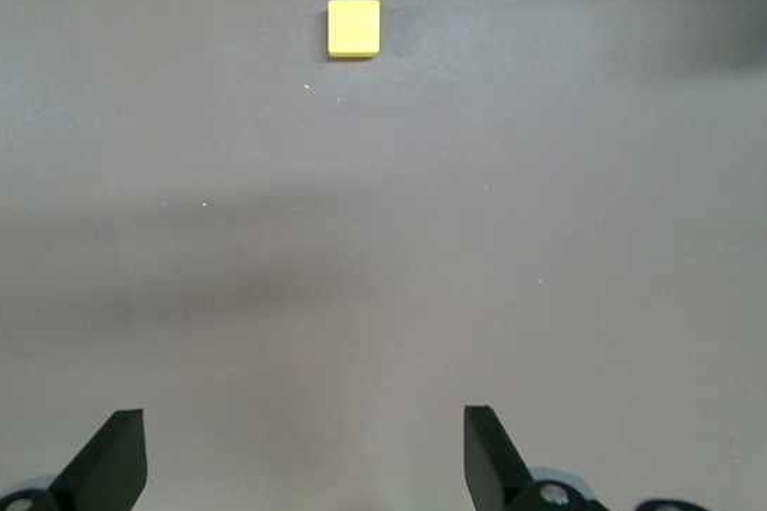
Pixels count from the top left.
By how much, and which way, is the yellow block located at [354, 18] off to the side of the gripper? In cm, please. Count left as positive.
-2.8
Can you tell how far the yellow block located at [354, 18] is from the camera? In cm, please.
52.2
